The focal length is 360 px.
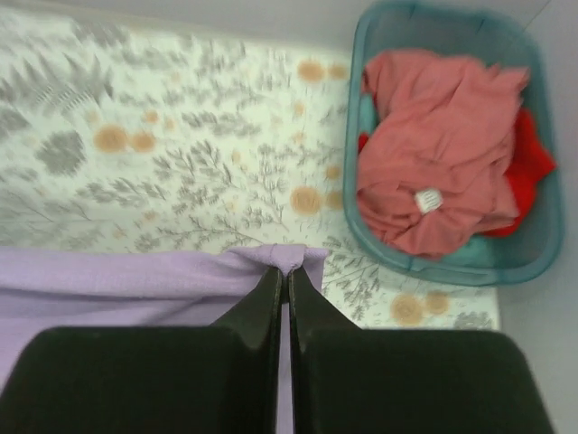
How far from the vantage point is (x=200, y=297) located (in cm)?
17.9

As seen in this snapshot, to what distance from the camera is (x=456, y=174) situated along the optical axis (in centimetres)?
41.0

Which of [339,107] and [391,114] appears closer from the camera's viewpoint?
[391,114]

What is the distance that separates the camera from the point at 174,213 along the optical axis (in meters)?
0.431

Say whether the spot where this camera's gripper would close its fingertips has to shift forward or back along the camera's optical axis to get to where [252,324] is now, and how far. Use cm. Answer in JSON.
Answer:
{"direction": "back", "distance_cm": 6.9}

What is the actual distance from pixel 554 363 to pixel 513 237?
0.480ft

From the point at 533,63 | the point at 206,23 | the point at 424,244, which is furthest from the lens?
the point at 206,23

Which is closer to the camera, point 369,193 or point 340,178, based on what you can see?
point 369,193

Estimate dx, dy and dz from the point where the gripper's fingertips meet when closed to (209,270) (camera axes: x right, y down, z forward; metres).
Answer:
(-0.037, 0.005, 0.022)

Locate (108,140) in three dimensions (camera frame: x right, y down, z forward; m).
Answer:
(-0.231, -0.103, 0.450)

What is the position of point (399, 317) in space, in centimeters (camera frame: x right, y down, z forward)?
(13.2, 11.6, 42.3)

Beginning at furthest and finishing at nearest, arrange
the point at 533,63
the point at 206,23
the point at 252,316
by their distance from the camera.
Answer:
the point at 206,23 → the point at 533,63 → the point at 252,316

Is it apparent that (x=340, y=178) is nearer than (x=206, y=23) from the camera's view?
Yes

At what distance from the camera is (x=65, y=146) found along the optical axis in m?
0.441

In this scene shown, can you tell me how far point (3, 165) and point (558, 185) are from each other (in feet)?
2.170

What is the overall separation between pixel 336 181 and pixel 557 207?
0.257 metres

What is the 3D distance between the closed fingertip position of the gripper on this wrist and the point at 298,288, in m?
0.042

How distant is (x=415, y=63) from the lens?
0.471 m

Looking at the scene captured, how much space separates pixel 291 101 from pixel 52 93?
1.037 feet

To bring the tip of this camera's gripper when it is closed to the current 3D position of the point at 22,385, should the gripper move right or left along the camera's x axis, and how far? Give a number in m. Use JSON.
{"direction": "left", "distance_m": 0.022}

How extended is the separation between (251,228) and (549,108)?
402mm

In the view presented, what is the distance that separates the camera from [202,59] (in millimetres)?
504

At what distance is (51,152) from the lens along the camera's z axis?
437 mm

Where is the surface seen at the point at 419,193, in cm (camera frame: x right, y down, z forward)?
(15.3, -3.2, 41.7)

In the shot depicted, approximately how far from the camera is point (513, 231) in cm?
43.0

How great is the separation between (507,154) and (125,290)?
1.464 feet

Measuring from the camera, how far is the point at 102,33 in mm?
498
